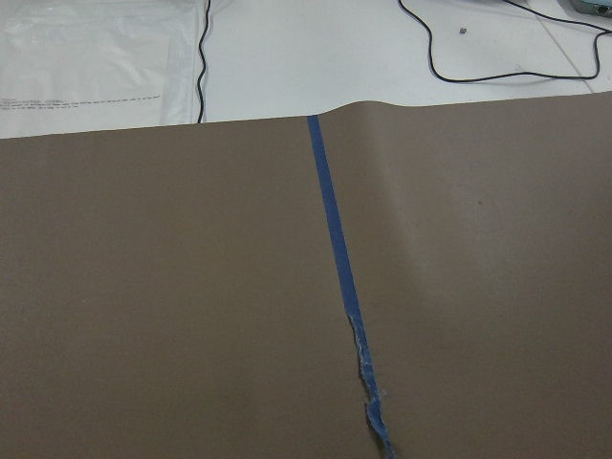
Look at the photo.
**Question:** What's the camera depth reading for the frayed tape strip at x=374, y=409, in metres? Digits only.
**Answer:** 0.270

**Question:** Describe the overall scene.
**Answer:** A brown sheet covers most of the view, with a strip of blue tape running down it that is ragged toward the bottom. Beyond the sheet is a white surface with a clear plastic bag or wrapping on the left and thin black cables. Part of a grayish object shows in the top right corner.

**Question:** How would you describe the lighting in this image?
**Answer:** Rather dim, with a soft sheen on the right

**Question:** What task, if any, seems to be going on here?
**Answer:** No clear task is under way, as the view shows only a mostly bare covered surface with nothing being handled.

